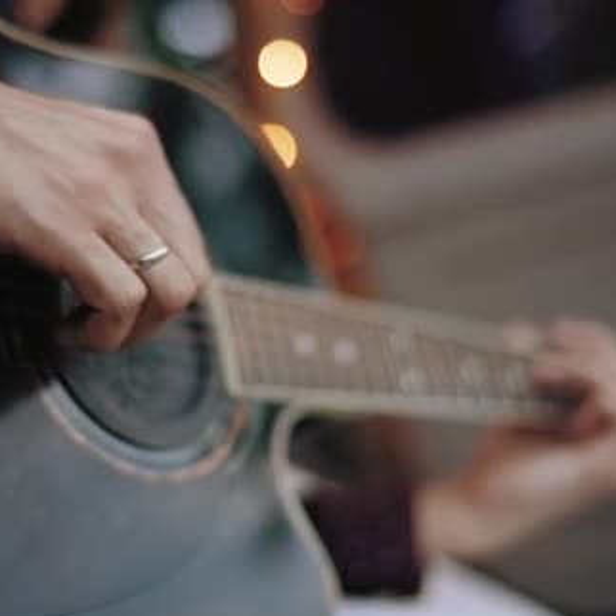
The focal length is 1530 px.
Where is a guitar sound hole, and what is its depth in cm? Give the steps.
Pixel: (152, 387)
Opposite edges: (69, 391), (220, 383)
Apparent size = sqrt((220 - 69)^2 + (391 - 383)^2) = 151 px
Real size ≈ 8.6 cm
Distance from the camera = focal length * real size / apparent size = 1530 * 8.6 / 151 = 87.1 cm
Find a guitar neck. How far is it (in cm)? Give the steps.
Pixel: (364, 356)
Opposite edges: (215, 326), (551, 406)
Apparent size = sqrt((551 - 215)^2 + (406 - 326)^2) = 345 px
Real size ≈ 23.2 cm
Distance from the camera = focal length * real size / apparent size = 1530 * 23.2 / 345 = 102.9 cm
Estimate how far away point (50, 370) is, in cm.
81.4
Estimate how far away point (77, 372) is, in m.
0.822
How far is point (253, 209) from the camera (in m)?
0.992
